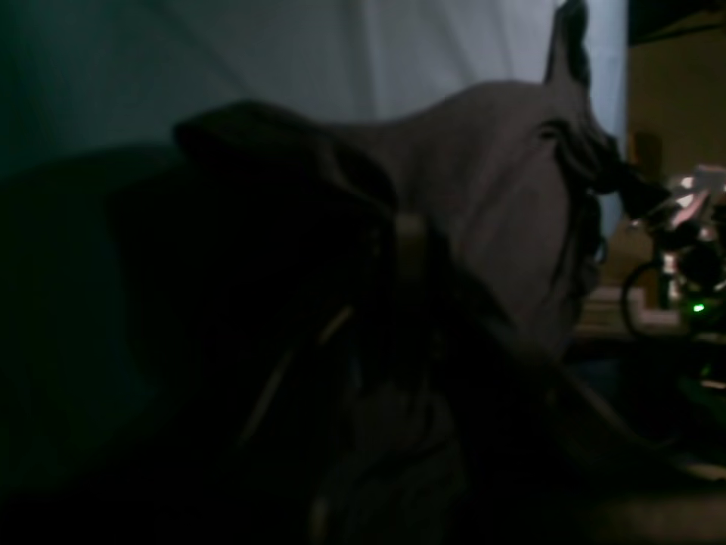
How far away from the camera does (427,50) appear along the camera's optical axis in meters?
0.233

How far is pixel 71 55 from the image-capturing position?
0.111 m

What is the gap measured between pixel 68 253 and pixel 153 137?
0.040 m

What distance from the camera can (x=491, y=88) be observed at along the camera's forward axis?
0.286 meters

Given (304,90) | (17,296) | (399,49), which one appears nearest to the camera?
(17,296)

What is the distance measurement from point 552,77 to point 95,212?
1.325ft

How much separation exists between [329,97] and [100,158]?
0.093 m

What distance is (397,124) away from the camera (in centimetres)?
21.1

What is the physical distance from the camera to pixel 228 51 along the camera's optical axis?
0.143 m

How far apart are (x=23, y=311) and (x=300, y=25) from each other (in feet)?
0.441

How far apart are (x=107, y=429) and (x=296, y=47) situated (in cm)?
14.6

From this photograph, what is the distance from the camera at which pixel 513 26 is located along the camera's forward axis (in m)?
0.325

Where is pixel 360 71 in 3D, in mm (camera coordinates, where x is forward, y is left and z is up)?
(191, 0, 93)

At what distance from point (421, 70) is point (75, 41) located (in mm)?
166

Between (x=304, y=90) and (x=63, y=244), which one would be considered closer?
(x=63, y=244)

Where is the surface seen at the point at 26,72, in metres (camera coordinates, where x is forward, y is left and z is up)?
(0.104, 0.079, 0.047)

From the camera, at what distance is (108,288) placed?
0.119m

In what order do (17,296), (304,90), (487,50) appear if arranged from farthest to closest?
(487,50)
(304,90)
(17,296)

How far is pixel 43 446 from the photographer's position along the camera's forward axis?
11.0 cm

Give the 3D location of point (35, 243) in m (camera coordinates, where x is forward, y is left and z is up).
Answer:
(0.107, 0.079, 0.007)

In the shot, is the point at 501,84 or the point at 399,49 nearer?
the point at 399,49

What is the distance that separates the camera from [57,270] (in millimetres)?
111

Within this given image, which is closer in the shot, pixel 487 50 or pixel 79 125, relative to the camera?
pixel 79 125
